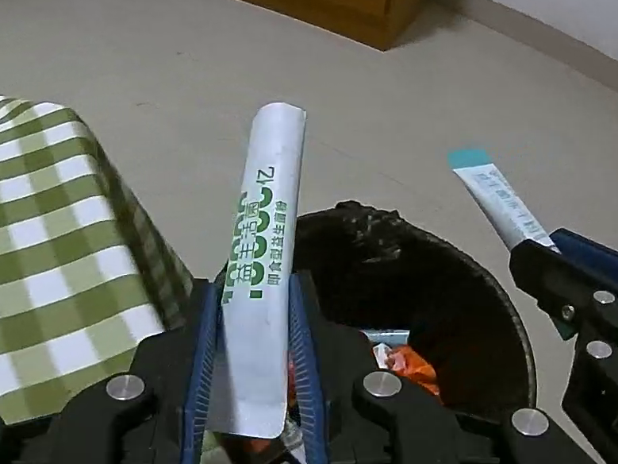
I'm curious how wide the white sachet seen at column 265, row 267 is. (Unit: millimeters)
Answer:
17 mm
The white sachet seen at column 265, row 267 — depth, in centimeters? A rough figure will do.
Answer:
13 cm
